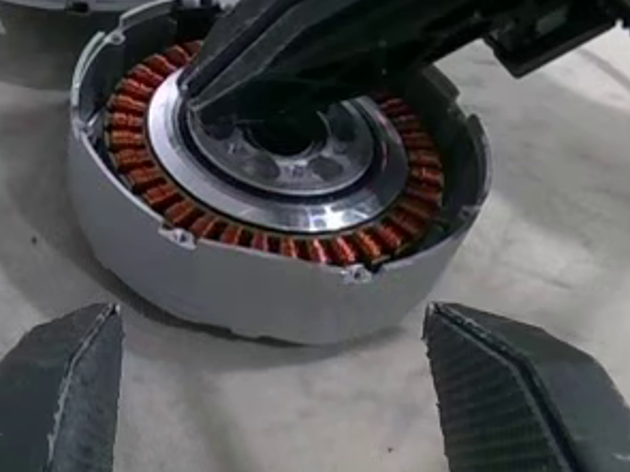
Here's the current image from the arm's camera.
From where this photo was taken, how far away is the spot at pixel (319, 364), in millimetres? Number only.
176
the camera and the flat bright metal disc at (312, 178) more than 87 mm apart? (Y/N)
Y
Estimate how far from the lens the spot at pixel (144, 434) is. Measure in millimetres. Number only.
154
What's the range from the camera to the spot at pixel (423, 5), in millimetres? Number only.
169
